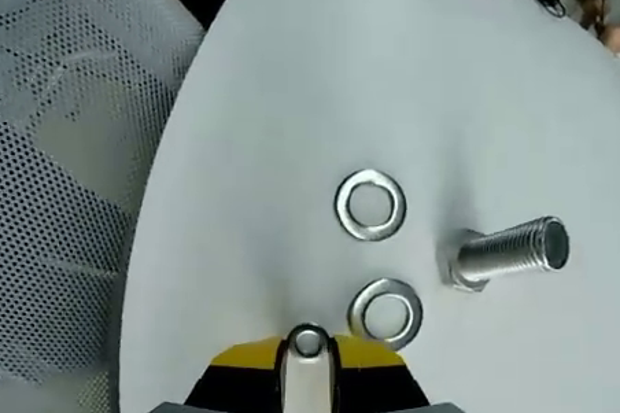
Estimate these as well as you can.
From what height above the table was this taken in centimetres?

13.7 centimeters

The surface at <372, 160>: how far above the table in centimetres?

0.0 centimeters

